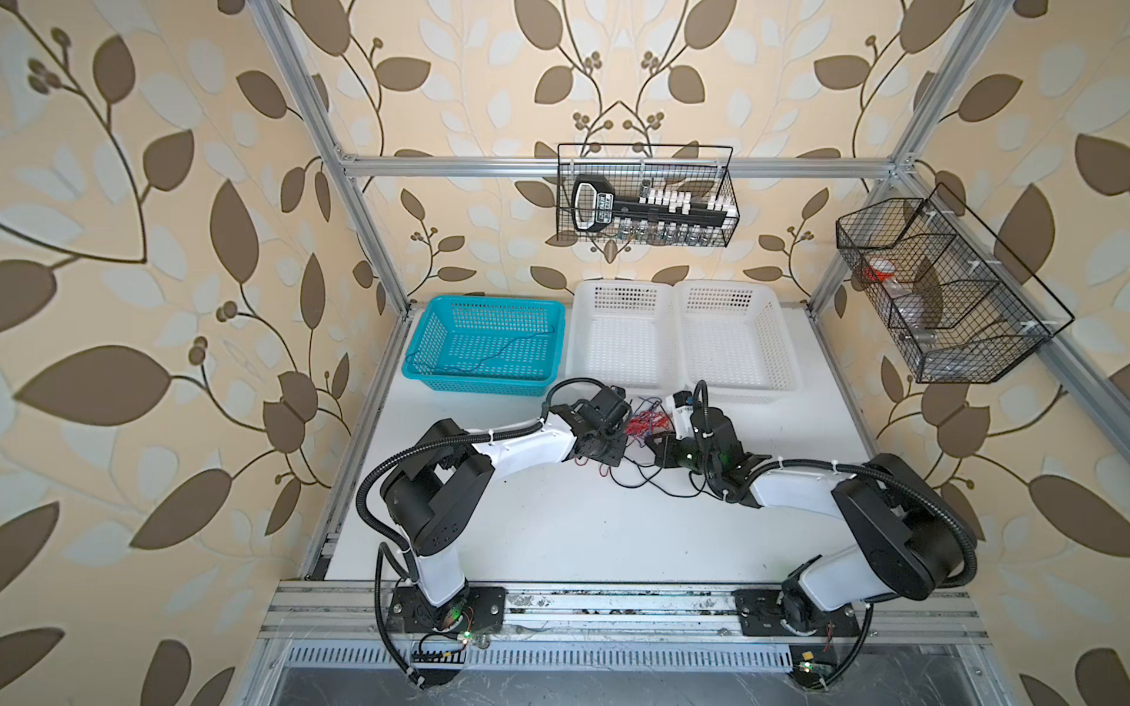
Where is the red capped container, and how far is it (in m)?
(877, 270), 0.816 m
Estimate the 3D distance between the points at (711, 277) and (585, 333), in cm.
37.8
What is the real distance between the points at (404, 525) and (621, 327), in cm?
80.2
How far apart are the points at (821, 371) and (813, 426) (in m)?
0.176
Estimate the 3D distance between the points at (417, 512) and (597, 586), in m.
0.446
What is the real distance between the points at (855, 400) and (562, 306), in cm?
77.0
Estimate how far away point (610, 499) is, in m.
0.891
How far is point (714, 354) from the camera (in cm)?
111.5
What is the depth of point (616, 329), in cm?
117.1
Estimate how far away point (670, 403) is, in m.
0.844
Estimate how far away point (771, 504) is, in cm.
62.2
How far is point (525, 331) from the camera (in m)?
1.147
